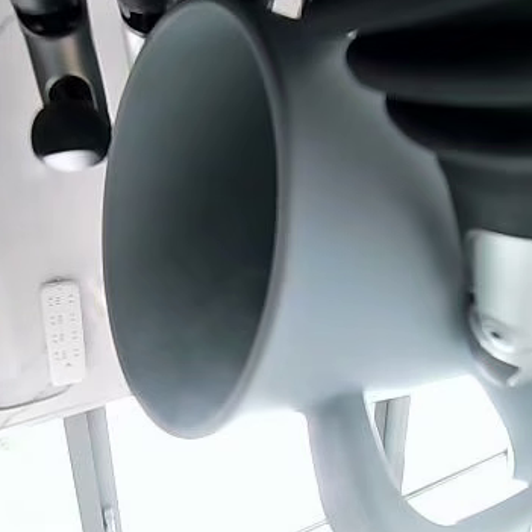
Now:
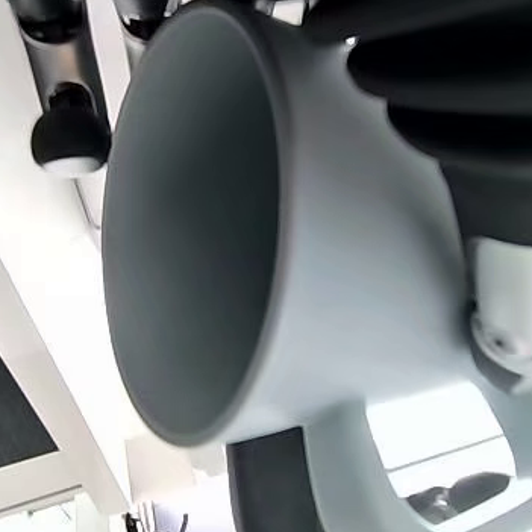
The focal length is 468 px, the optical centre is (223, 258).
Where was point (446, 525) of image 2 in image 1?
on the gripper
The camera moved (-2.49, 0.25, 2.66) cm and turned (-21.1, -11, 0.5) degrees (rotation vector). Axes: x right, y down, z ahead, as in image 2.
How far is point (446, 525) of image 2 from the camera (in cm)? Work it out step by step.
Same point in image 1: it moves with the camera, so can't triangulate
Estimated depth ≈ 9.2 cm
